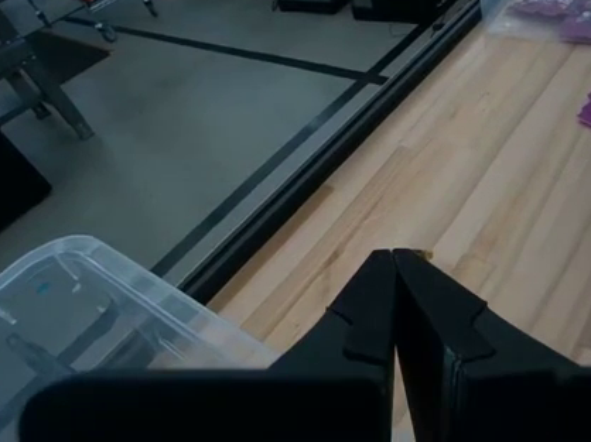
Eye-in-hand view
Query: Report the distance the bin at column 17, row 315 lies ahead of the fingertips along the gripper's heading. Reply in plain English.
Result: Counting only the direction the gripper points, the bin at column 17, row 315 is ahead of the jaw tips by 95 millimetres.
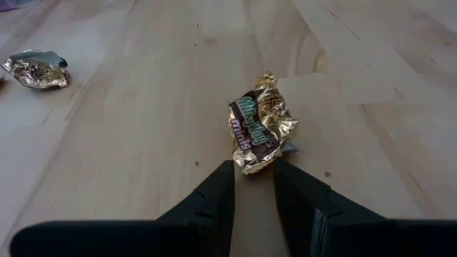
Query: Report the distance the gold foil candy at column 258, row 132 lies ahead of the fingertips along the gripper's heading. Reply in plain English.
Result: Counting only the direction the gripper points, the gold foil candy at column 258, row 132 is ahead of the jaw tips by 7 millimetres.
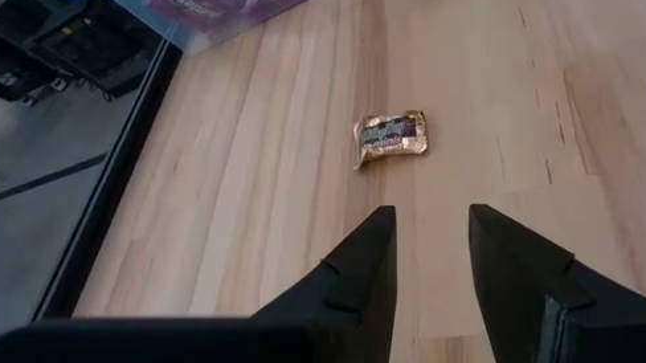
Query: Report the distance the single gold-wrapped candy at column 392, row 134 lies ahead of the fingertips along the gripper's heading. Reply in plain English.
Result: Counting only the direction the gripper points, the single gold-wrapped candy at column 392, row 134 is ahead of the jaw tips by 151 millimetres.
